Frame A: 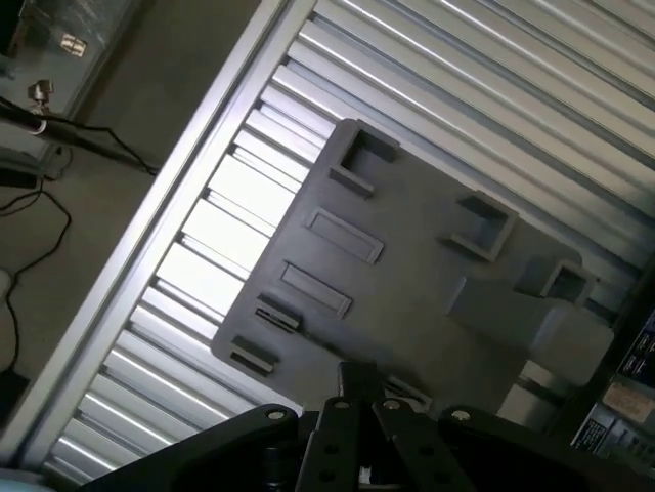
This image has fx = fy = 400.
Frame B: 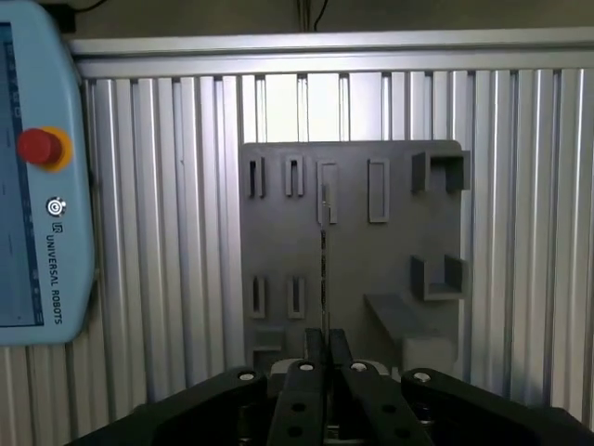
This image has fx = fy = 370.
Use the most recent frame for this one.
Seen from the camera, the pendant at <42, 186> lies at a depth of 0.31m.
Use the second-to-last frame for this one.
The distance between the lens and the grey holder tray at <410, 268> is 0.30m.
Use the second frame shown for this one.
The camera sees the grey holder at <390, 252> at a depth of 0.34m.
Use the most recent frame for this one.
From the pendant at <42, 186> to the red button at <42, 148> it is 0.04m.
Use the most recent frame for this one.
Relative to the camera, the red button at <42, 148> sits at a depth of 0.29m.
